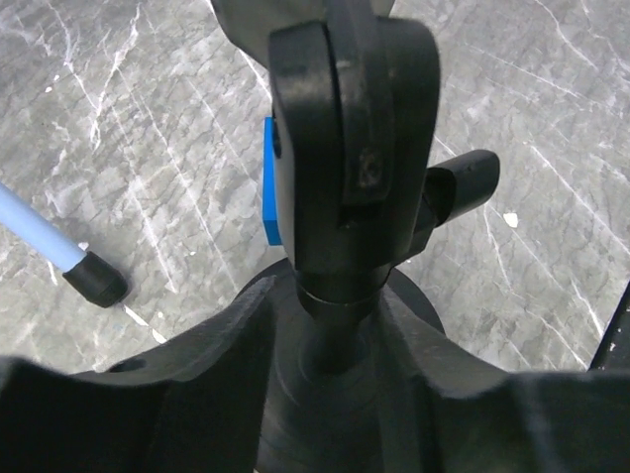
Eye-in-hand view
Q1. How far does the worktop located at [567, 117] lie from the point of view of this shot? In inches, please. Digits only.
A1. 11.0

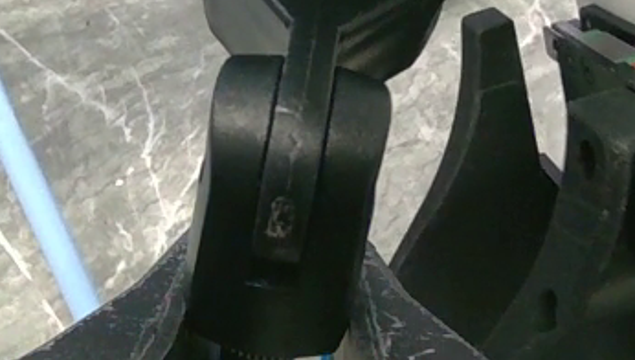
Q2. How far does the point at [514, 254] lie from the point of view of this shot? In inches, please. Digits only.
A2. 9.1

